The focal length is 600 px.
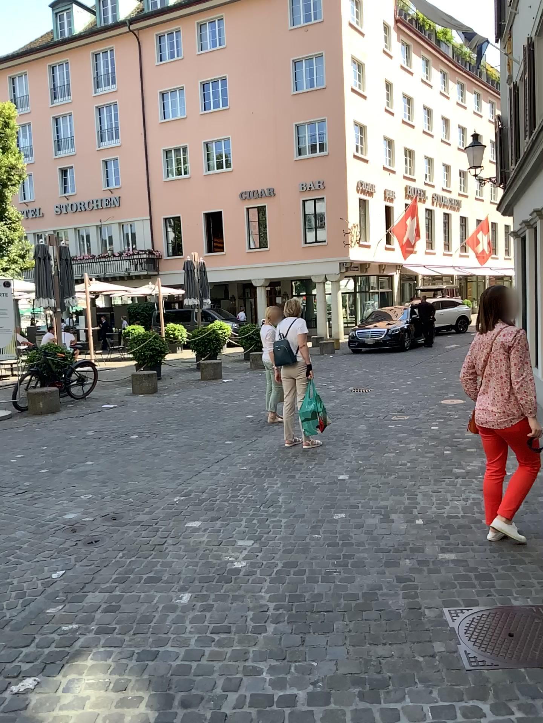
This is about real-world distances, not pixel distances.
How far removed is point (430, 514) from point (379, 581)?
1.14m

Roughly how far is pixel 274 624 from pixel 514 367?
1987 mm

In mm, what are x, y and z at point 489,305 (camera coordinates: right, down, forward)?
(1295, -325, 3609)

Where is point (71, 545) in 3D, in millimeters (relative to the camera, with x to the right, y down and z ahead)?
(-1390, 1280, 4156)

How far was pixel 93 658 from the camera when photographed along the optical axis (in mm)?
2779

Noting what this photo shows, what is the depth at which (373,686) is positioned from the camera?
2449 mm

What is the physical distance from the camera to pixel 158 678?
2.61 metres

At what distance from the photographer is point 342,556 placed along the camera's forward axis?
3723mm

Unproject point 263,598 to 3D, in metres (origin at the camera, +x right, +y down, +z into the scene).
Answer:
(-0.05, 1.29, 3.24)

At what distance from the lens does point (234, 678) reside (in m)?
2.58

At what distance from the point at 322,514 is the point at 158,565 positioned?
51.9 inches

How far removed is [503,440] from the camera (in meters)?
3.73

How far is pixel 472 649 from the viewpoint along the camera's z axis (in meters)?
2.65

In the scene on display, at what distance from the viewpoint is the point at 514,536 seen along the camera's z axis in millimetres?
3721

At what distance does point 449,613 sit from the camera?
2959mm
